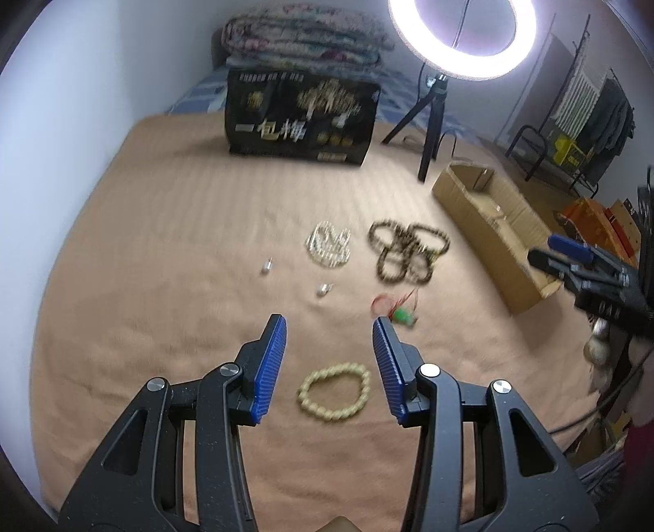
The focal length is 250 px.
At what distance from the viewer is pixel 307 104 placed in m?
0.329

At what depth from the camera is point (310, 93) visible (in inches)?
12.42

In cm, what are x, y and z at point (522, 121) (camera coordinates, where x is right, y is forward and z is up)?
(175.2, 150.8, 123.2)

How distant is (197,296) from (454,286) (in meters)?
0.301

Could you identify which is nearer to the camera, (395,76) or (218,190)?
(218,190)

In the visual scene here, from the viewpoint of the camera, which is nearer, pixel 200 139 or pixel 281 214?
pixel 281 214

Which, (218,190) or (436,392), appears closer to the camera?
(436,392)

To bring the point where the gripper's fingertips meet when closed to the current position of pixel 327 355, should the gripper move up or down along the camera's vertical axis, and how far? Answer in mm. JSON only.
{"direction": "down", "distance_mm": 55}

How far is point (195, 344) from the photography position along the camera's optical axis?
203mm

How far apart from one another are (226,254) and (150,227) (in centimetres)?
12.0

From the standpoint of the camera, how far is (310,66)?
2.818 feet

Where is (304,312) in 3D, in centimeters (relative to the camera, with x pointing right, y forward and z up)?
(-2.3, 24.4, -5.3)

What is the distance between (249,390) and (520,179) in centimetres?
203.8

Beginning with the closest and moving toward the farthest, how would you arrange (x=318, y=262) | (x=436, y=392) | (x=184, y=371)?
(x=436, y=392) < (x=184, y=371) < (x=318, y=262)

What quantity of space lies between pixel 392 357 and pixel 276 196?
289 millimetres

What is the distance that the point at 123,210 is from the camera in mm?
268

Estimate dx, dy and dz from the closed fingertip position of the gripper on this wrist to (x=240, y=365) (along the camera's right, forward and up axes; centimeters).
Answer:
(-3.1, -5.1, -0.3)

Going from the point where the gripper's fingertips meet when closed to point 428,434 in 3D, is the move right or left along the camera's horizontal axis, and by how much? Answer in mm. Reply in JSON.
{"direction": "right", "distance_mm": 26}

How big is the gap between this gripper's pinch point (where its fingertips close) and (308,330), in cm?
11.1

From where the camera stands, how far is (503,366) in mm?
237

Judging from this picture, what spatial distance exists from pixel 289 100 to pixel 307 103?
0.029 meters

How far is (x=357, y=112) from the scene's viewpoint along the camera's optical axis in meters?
0.341

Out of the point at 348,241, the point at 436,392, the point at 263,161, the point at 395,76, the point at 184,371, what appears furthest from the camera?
the point at 395,76

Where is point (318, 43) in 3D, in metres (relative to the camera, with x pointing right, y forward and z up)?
(-0.042, 0.773, 0.902)

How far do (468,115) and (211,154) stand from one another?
6.591 ft

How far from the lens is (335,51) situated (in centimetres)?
81.4

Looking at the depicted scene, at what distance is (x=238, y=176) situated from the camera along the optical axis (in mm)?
343
